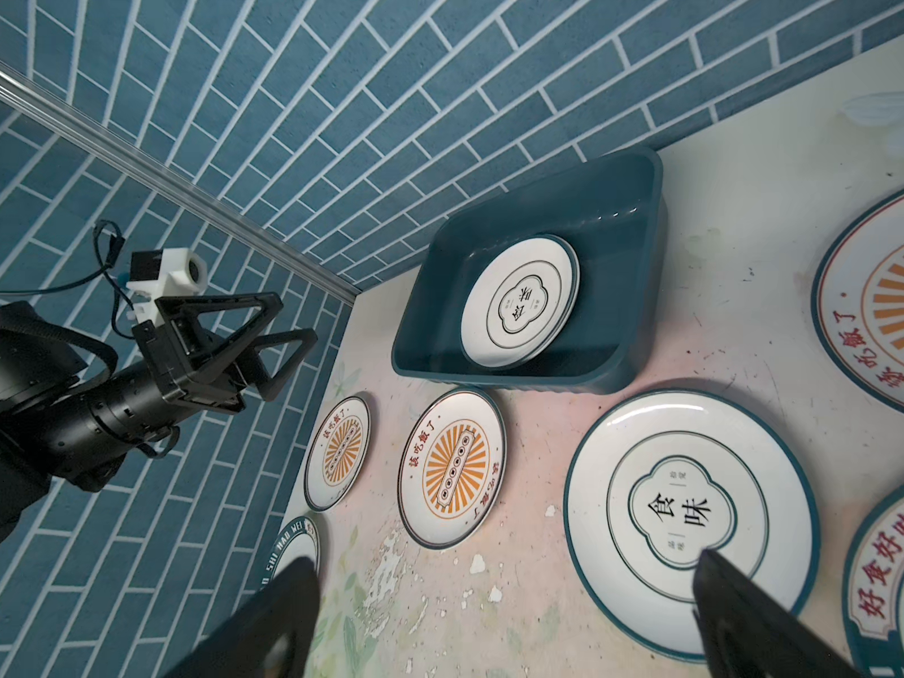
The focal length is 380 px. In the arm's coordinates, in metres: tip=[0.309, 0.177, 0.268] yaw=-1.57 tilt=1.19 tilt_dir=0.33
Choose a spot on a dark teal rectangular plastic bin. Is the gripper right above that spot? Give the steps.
Dark teal rectangular plastic bin: at (600, 205)
Where the gripper would land: (730, 611)
Gap right in the picture ≈ -0.009 m
Gap up in the picture ≈ 0.386 m
Picture right, in the arm's axes = (cos(yaw), sin(yaw)) = (cos(-1.57), sin(-1.57)) = (0.001, -1.000)
Picture up, in the arm's axes = (-sin(yaw), cos(yaw)) = (1.000, 0.001)
Move = gap right × picture right + gap up × picture up = -0.009 × (0.001, -1.000) + 0.386 × (1.000, 0.001) = (0.386, 0.009) m
New position = tip + move = (0.309, 0.177) + (0.386, 0.009) = (0.695, 0.186) m
Length of the move = √(0.386² + 0.009²) = 0.386 m
Lined up (within 0.02 m)? 0.386 ≥ 0.02, so no
